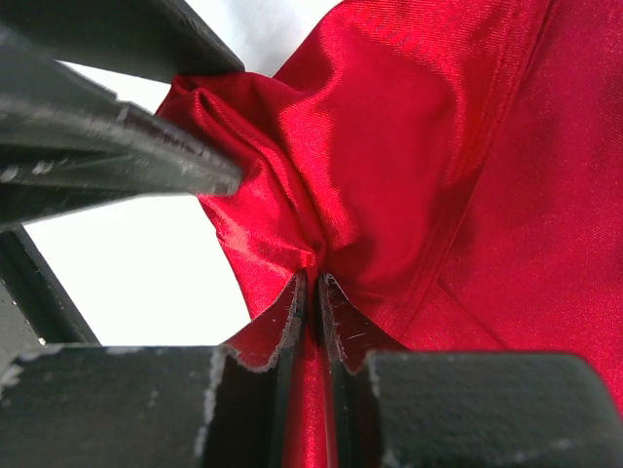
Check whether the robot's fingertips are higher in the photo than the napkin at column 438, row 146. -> no
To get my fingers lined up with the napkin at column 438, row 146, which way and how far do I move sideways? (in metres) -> 0.044 to the right
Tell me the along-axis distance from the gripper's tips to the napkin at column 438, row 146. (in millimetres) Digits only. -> 29
